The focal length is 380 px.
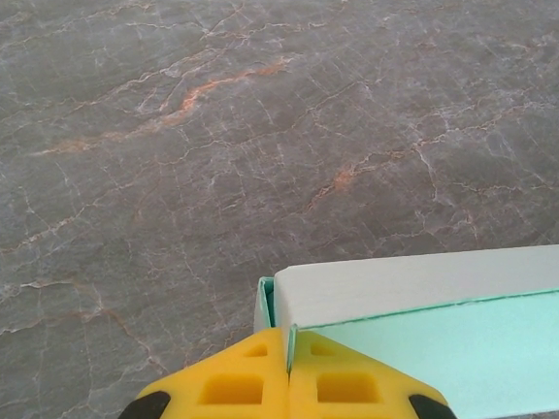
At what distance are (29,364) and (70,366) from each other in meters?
0.018

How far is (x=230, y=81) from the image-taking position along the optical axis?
0.266 meters

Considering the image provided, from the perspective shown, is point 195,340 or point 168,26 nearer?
point 195,340

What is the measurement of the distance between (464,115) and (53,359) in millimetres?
299

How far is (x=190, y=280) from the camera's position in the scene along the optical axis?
20.3 cm

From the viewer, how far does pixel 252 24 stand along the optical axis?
0.294 metres

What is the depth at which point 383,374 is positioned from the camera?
6.9 cm

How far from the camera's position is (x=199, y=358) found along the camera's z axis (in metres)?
0.187

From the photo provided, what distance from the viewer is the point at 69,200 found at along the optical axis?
0.214 meters

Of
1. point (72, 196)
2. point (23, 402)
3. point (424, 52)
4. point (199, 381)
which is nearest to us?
point (199, 381)

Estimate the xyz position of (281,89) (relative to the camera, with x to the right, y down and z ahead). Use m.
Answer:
(0.002, -0.084, 0.269)

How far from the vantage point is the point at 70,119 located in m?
0.236

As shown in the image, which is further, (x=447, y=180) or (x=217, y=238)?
(x=447, y=180)

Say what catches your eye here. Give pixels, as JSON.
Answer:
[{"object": "box", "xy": [443, 307]}]

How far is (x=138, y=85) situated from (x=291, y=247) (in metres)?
0.150

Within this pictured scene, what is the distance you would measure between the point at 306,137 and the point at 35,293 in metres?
0.178

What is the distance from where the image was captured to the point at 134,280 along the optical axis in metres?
0.199

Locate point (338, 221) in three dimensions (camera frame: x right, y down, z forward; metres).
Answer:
(0.035, 0.007, 0.230)
